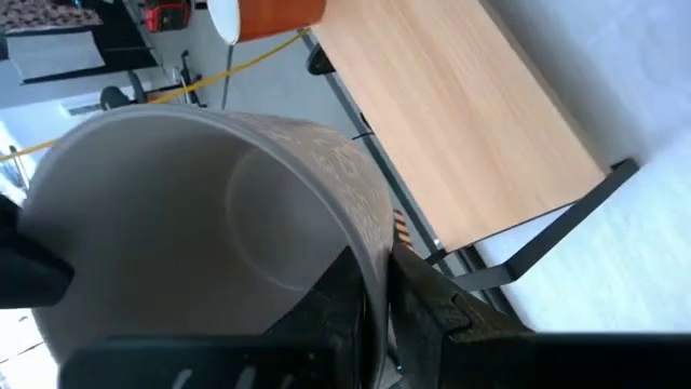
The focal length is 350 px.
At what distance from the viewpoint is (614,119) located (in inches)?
10.88

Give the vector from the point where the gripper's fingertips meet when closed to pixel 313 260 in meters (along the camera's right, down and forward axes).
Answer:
(-0.025, 0.008, 0.041)

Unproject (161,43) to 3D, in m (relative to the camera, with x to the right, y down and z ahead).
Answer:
(-1.587, -1.308, 2.942)

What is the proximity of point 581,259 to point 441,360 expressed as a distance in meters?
0.354

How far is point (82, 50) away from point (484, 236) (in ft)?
11.165

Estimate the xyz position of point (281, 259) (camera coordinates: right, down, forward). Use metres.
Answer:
(-0.029, 0.027, 0.151)

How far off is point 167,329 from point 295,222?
0.062 meters

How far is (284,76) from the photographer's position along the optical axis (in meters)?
2.257

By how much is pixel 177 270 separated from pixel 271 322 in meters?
0.042

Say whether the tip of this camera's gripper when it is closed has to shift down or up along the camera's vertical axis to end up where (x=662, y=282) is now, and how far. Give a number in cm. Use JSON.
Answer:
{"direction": "down", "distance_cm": 5.2}

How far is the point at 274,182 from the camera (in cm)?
14.7

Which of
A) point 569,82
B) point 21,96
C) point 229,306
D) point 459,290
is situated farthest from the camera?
point 21,96

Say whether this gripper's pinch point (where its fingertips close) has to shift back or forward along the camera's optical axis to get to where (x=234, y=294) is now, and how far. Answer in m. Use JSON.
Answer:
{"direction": "forward", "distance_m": 0.032}

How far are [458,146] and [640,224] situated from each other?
0.166m

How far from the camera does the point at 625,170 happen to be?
26.6cm

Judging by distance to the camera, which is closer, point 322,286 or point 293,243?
point 322,286

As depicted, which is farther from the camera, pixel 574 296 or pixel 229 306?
pixel 574 296

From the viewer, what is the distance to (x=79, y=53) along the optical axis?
2673 mm

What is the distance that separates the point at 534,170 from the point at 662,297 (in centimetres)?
15.3

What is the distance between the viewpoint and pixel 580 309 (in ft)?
1.193

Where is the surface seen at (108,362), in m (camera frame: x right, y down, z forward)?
(-0.025, 0.017, 0.035)

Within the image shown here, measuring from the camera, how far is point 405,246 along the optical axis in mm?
100

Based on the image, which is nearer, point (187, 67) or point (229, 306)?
point (229, 306)

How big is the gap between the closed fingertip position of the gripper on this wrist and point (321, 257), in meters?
0.046

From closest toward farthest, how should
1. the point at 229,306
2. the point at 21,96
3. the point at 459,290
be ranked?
the point at 459,290 → the point at 229,306 → the point at 21,96

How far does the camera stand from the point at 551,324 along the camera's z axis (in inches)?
15.79

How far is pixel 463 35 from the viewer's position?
0.306 m
